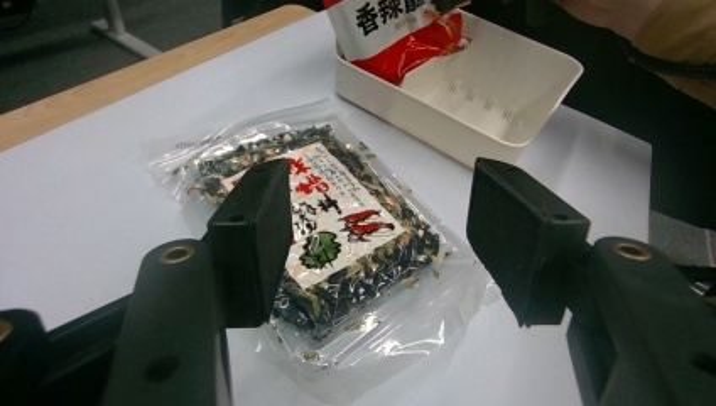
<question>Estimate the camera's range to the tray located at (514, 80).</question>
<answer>~425 mm.</answer>
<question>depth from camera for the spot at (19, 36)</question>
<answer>~1488 mm.</answer>
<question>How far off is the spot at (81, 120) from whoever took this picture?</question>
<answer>~331 mm.</answer>
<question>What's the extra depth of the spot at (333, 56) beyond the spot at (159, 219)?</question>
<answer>~210 mm.</answer>
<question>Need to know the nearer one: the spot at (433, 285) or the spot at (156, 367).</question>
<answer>The spot at (156, 367).</answer>
